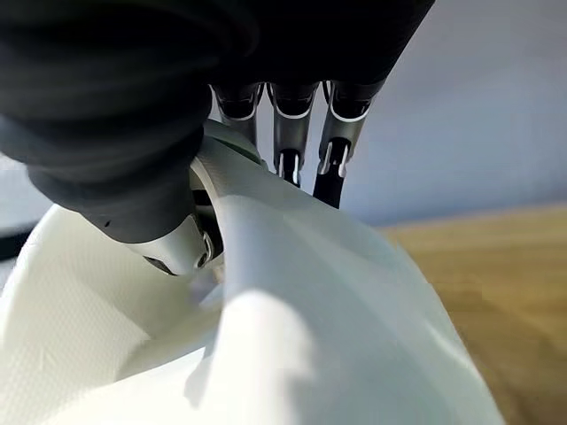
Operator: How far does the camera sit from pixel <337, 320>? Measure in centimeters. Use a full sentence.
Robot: Pixel <337, 320> lies at roughly 5.5 centimeters from the camera.
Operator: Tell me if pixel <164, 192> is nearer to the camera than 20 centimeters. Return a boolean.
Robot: true
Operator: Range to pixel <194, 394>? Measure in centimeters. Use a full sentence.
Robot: The camera sees pixel <194, 394> at a depth of 9.7 centimeters.
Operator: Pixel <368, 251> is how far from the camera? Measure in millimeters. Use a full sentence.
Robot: Pixel <368, 251> is at a depth of 70 millimeters.
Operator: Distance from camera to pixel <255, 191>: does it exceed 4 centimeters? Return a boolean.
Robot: true
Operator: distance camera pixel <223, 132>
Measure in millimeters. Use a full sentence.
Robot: Pixel <223, 132> sits 101 millimeters from the camera.
